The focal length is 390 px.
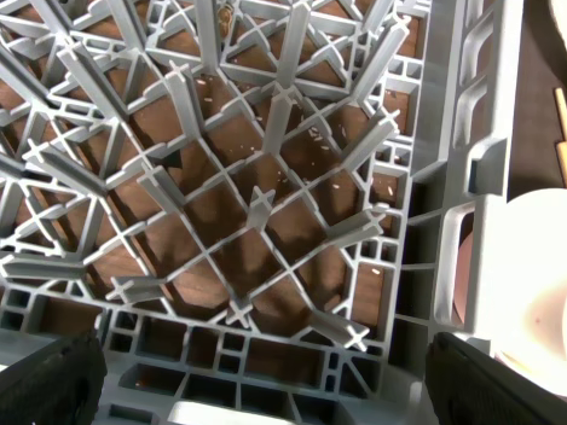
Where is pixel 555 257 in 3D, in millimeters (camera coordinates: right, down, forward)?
(148, 25, 220)

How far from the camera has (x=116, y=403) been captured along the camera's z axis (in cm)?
17.3

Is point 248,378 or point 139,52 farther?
point 139,52

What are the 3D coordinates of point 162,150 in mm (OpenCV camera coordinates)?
(-81, -41, 257)

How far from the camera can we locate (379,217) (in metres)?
0.186

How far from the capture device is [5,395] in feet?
0.201

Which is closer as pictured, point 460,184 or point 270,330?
point 460,184

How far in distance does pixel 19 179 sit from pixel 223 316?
0.519 ft

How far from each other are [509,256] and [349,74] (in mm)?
158

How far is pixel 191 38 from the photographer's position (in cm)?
28.4

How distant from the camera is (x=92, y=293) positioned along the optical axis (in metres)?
0.241

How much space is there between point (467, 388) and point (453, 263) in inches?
5.83

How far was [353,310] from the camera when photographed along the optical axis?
0.265 meters

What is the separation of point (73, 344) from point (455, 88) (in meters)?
0.245

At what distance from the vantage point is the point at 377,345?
9.92 inches

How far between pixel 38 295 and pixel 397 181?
25.0 cm

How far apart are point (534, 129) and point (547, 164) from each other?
28 mm

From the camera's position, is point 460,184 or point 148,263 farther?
point 148,263

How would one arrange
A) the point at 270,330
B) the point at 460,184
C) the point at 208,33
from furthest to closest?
the point at 270,330 → the point at 208,33 → the point at 460,184

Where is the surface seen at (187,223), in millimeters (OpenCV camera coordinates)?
(-63, 8, 254)

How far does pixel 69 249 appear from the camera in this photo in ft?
0.814

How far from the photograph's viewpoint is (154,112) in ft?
0.889

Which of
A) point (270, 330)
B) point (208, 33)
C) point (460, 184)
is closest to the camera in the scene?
point (460, 184)
